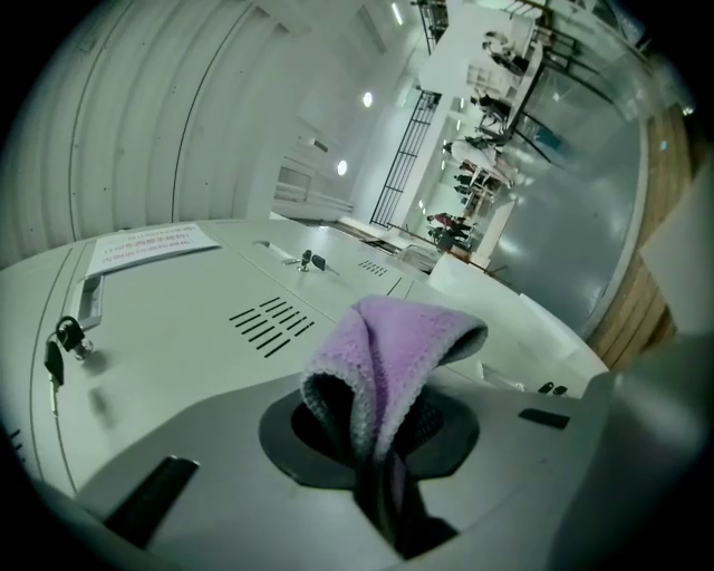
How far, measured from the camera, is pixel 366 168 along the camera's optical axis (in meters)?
5.591

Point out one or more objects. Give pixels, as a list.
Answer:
- cloth [384,358]

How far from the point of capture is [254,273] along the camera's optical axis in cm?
21.0

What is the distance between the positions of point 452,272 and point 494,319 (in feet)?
0.628

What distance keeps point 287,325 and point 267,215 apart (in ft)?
4.902

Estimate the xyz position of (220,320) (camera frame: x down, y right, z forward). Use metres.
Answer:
(0.034, -0.129, 0.126)

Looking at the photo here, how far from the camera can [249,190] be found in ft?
3.513

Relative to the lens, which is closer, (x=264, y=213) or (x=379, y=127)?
(x=264, y=213)

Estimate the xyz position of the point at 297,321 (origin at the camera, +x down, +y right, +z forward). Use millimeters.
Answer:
(40, -66, 166)

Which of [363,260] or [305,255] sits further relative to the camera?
[363,260]

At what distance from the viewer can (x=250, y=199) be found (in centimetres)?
109.1

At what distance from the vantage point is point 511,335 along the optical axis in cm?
35.3

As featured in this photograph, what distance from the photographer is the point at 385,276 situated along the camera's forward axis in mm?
386

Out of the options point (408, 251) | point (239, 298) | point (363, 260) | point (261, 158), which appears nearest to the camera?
point (239, 298)

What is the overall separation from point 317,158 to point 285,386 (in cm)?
545.1

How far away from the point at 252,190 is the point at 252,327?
55.65 inches

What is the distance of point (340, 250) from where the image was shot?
0.443 meters

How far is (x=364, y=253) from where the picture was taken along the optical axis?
49.6 centimetres
